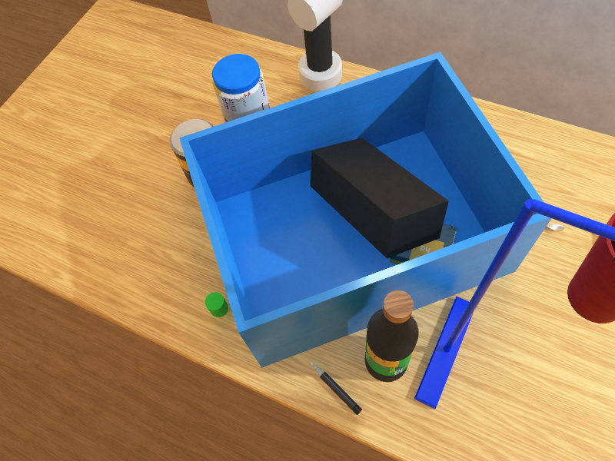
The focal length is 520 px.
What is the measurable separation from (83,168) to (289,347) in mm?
515

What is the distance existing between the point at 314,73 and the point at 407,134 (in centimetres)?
20.5

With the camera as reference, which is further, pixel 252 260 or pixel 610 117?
pixel 610 117

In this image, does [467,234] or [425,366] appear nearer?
[425,366]

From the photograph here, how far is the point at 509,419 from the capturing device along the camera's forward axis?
68.8cm

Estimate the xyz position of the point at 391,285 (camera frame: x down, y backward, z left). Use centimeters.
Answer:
(6.7, -64.2, -10.3)

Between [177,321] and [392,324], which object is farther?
[177,321]

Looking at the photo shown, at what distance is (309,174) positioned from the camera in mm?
890

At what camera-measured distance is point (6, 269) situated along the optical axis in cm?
86.0

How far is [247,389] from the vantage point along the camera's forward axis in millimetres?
1421

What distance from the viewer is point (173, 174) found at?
3.003ft

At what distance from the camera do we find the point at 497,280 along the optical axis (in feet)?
2.555

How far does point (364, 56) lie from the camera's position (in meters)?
1.448

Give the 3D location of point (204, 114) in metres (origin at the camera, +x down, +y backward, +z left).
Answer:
(-0.216, -0.975, 0.191)

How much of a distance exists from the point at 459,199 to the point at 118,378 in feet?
3.576

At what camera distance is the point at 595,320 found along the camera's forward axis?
0.474 m

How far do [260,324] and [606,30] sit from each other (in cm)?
98.1
